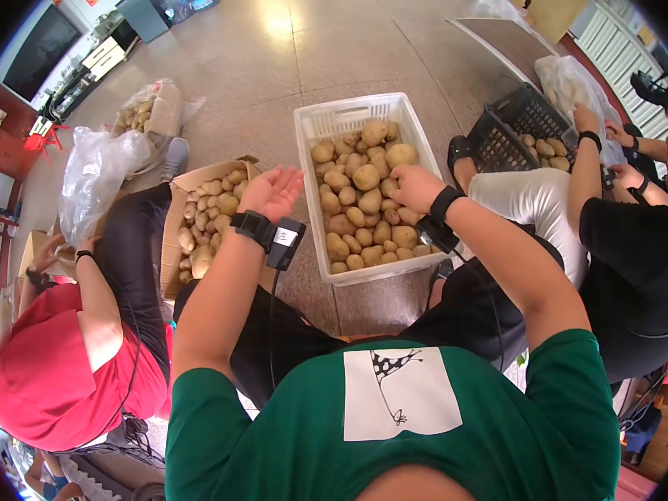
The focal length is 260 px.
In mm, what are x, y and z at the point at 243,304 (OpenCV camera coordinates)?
(-123, 73, 328)

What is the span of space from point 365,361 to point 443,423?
12.9 centimetres

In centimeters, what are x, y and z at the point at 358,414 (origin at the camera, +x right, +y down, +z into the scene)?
(2.4, 16.4, 21.8)

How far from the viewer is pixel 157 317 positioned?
51.7 centimetres

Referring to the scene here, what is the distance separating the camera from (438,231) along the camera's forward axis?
356mm

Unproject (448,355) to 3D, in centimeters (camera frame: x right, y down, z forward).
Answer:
(14.0, 12.7, 27.1)

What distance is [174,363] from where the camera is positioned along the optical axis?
10.00 inches

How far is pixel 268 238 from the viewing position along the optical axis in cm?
33.9

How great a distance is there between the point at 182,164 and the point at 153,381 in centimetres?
75.0

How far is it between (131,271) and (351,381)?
0.541 m

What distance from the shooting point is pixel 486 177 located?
0.563 m

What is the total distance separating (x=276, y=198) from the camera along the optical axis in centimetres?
40.7

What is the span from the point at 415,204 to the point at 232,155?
0.834 m

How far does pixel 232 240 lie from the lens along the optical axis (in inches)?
12.65

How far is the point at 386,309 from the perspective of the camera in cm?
75.4

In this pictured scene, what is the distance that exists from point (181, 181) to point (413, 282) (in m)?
0.815

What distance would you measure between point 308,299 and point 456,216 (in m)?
0.557

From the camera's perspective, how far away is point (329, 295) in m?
0.778
